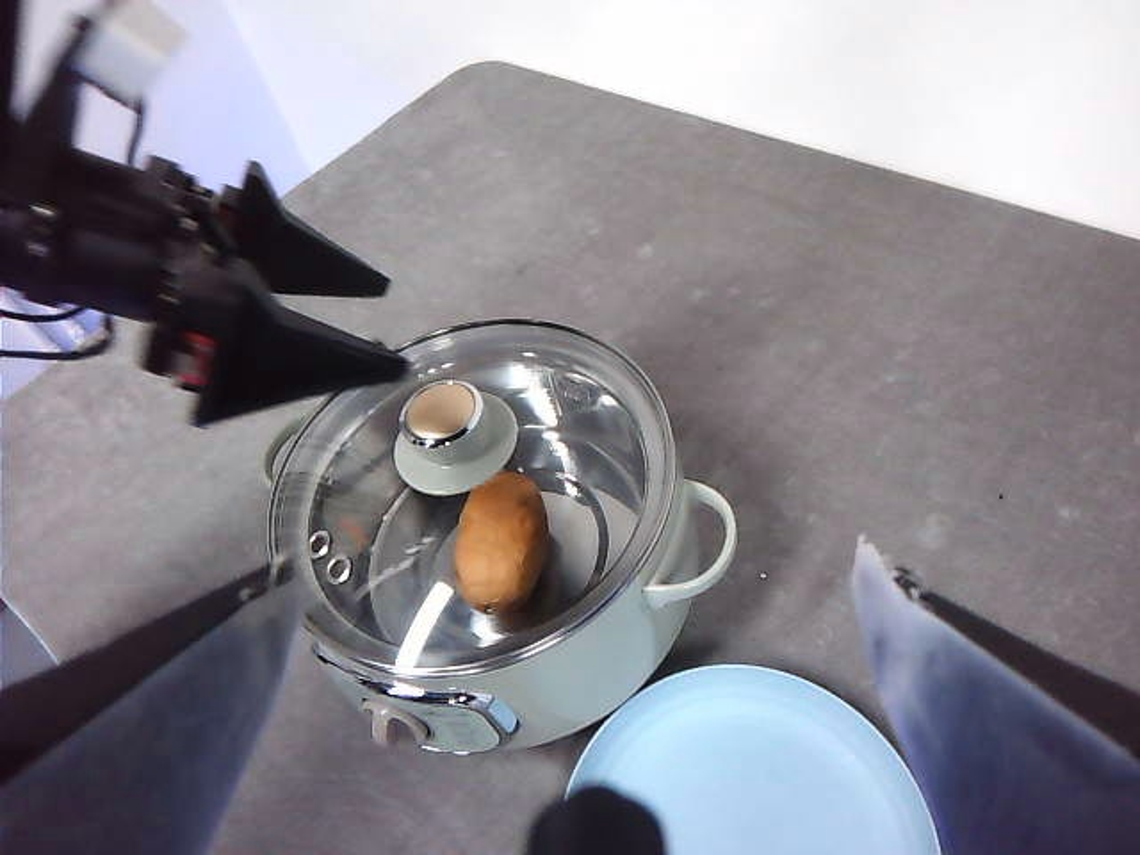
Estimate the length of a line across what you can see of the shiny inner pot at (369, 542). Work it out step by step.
Physical size ~ 22.6 cm
Opposite edges: (310, 581), (658, 400)
Size in the image = sqrt((658 - 310)**2 + (581 - 400)**2) = 392 px
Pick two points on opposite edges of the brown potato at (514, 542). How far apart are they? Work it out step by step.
Physical size ~ 5.4 cm
Opposite edges: (456, 542), (547, 542)
Size in the image = 547 - 456 = 91 px
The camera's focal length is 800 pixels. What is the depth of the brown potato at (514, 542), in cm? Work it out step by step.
Distance from the camera = focal length * physical size / size in the image = 800 * 5.4 / 91 = 47.5 cm
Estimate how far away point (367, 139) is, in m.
0.962
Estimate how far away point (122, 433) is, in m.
0.728
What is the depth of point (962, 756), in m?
0.103
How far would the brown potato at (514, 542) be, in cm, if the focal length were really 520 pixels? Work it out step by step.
Distance from the camera = focal length * physical size / size in the image = 520 * 5.4 / 91 = 30.9 cm
